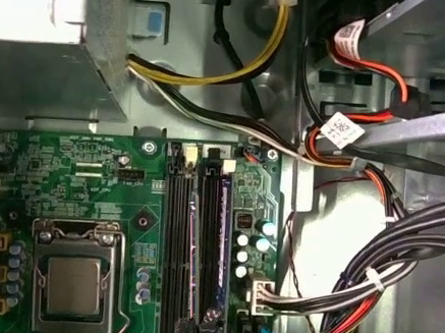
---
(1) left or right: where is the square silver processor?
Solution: Left
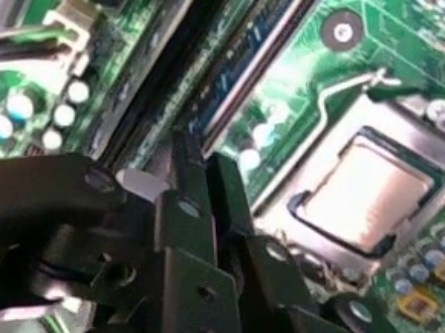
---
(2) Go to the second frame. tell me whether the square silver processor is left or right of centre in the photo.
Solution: Right
